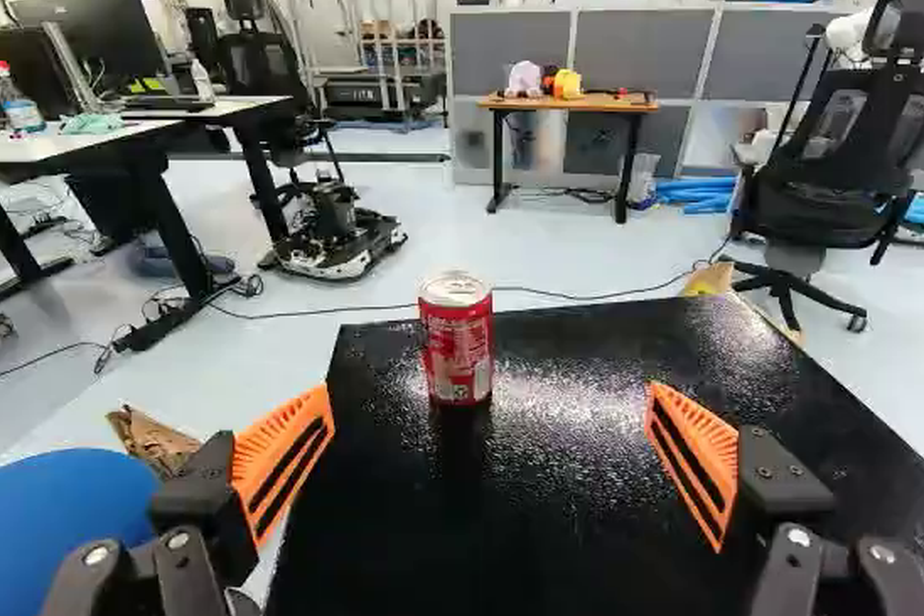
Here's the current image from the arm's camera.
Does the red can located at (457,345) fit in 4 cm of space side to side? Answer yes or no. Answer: No.
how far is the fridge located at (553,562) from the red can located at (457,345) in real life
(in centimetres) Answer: 15.6 cm.
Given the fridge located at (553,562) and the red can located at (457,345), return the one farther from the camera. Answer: The red can.
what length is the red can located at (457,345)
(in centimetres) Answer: 11.4 cm.
